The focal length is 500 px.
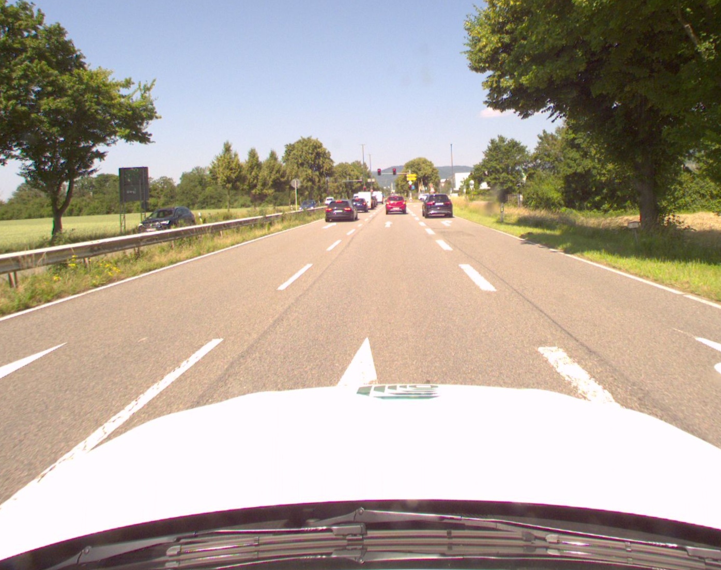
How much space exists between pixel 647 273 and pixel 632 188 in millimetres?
10050

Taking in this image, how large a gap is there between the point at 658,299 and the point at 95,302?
27.0 feet

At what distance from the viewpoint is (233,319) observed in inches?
255

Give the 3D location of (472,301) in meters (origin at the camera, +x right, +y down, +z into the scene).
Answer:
(1.60, 0.21, 7.16)

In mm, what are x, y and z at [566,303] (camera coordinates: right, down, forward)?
(2811, 236, 6773)

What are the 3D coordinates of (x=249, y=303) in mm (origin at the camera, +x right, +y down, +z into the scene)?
(-1569, 232, 7526)

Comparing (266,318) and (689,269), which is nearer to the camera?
(266,318)

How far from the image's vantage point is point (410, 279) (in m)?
9.00

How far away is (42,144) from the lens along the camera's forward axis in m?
26.8

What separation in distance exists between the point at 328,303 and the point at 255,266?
470 cm

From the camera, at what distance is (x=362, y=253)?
13.3 m

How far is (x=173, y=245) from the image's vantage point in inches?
578

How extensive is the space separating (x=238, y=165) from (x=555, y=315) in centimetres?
6107

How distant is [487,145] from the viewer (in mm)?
62677

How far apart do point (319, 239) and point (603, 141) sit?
11.1 meters

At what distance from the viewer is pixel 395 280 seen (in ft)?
29.6

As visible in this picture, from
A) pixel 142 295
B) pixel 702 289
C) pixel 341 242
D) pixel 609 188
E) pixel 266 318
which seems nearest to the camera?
pixel 266 318

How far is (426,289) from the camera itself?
8.18 metres

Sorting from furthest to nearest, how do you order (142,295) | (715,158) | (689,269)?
(715,158) > (689,269) > (142,295)

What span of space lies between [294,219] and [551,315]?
24.1 meters

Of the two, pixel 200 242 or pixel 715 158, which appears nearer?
pixel 715 158

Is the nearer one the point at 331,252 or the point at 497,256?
the point at 497,256

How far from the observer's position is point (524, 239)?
1644cm
